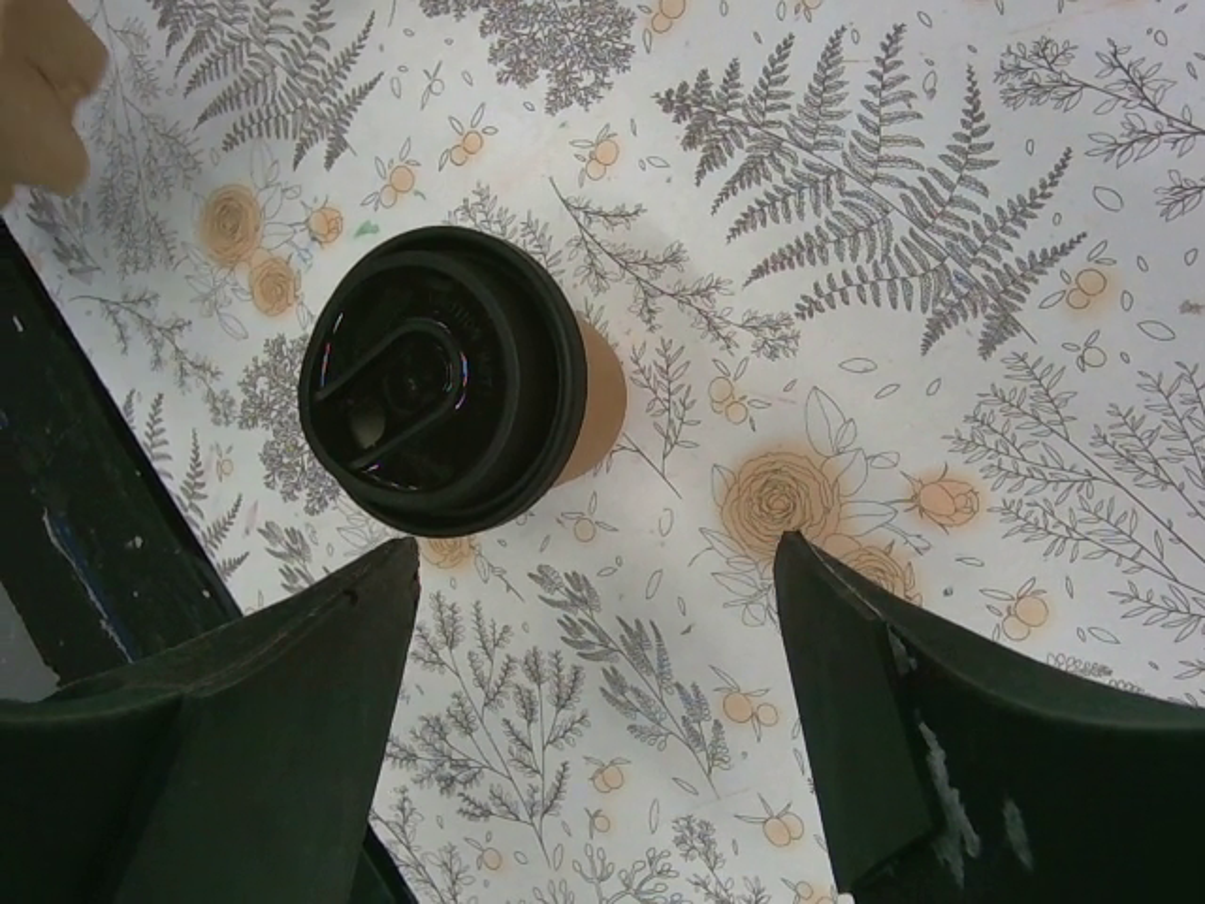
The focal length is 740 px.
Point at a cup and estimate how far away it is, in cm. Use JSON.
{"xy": [458, 394], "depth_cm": 19.5}
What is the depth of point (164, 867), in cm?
6.7
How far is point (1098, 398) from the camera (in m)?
0.238
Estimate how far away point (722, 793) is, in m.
0.281
